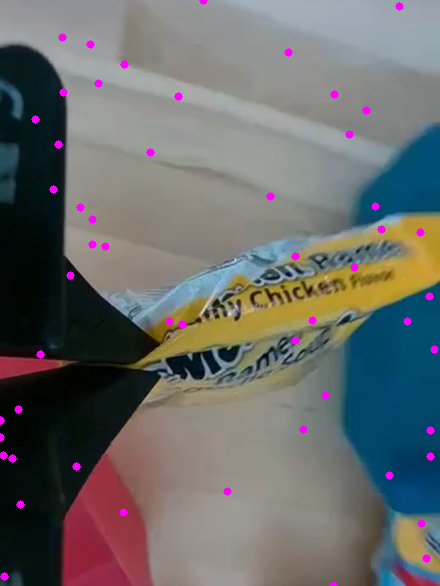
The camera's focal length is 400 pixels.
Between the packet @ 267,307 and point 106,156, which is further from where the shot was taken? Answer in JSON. {"answer": "point 106,156"}
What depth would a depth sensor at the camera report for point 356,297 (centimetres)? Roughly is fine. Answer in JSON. {"answer_cm": 10}
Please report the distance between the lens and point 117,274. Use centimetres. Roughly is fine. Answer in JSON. {"answer_cm": 23}
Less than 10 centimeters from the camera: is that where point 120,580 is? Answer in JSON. {"answer": false}
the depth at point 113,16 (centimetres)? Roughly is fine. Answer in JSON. {"answer_cm": 22}
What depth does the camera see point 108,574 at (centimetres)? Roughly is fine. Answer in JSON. {"answer_cm": 23}
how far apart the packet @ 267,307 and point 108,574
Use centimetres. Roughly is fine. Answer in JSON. {"answer_cm": 23}
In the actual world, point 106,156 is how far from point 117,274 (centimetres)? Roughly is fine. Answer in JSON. {"answer_cm": 7}
